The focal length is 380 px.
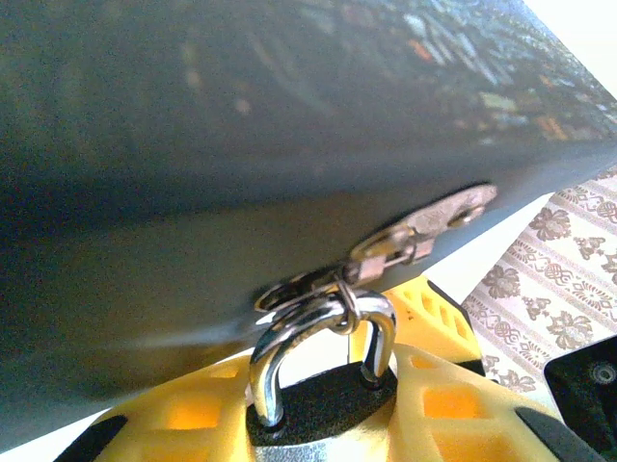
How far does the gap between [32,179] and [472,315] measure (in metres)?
0.786

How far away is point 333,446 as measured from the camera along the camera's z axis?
74 millimetres

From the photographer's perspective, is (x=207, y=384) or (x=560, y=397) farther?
(x=560, y=397)

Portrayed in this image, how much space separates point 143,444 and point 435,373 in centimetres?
5.6

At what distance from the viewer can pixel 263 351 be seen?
70 mm

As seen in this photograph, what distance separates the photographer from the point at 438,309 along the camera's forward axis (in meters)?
0.151

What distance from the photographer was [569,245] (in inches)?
26.37

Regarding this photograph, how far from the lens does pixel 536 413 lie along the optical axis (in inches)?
2.47

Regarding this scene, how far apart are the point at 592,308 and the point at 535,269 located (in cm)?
10.4

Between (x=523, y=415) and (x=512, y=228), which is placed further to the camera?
(x=512, y=228)

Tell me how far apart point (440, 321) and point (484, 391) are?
0.080m

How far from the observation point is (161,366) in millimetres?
72

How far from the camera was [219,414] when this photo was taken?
0.233ft

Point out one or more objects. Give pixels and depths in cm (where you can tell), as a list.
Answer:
- silver shackle (289, 332): 6.9 cm
- hasp (424, 223)
- dark blue box (242, 135): 4.3 cm
- padlock (321, 393): 8.0 cm

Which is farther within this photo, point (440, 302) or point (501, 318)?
point (501, 318)

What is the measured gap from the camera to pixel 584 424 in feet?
0.460

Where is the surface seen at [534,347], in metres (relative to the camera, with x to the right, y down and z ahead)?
(0.393, 0.206, 0.656)

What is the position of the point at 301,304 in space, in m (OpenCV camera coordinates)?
(-0.002, 0.014, 0.071)
